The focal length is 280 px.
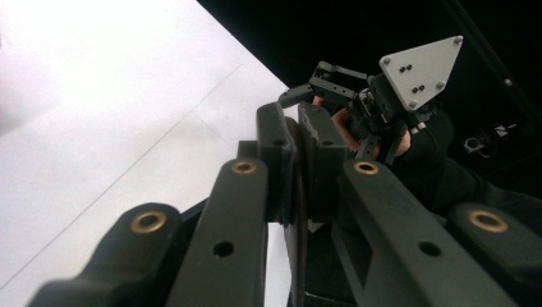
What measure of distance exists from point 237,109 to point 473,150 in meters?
1.532

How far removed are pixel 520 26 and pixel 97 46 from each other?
1373 mm

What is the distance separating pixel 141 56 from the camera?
13.05 inches

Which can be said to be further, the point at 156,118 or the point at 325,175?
the point at 156,118

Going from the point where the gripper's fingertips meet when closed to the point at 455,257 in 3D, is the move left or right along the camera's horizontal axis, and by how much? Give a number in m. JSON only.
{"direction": "right", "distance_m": 0.030}

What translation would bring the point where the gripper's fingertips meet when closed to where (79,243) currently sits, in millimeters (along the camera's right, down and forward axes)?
(-139, 68, 86)

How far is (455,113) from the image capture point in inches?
53.06

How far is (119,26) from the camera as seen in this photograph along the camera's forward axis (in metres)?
0.334

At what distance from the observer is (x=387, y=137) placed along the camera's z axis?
0.285m

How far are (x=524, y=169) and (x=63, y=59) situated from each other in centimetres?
182.2

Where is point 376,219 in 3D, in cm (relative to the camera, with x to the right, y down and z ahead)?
(2.3, 1.4, 6.1)

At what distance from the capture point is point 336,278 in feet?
1.101

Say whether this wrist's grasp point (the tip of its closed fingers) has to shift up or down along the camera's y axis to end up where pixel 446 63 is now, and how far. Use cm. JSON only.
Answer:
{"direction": "up", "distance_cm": 7.4}

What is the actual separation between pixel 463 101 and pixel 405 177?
1.174m

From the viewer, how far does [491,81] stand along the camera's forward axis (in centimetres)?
116.0

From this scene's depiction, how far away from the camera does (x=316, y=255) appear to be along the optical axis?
0.351 metres

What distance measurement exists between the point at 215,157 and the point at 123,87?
12.2 cm

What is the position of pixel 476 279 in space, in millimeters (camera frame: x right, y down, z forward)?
(35, 22, 47)

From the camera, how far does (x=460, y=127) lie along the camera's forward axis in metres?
1.398

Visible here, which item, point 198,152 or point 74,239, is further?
point 198,152

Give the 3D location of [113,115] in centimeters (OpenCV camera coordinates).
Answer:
(-15.2, -3.6, 26.5)

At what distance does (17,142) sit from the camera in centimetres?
20.1

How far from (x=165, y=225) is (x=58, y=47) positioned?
297mm

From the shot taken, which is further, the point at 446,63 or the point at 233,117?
the point at 233,117

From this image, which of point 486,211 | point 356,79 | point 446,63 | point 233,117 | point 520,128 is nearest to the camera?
point 486,211

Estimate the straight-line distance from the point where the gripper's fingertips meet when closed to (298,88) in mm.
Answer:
198

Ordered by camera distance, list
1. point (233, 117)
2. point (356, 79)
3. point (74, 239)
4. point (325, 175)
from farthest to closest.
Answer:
point (233, 117) → point (356, 79) → point (74, 239) → point (325, 175)
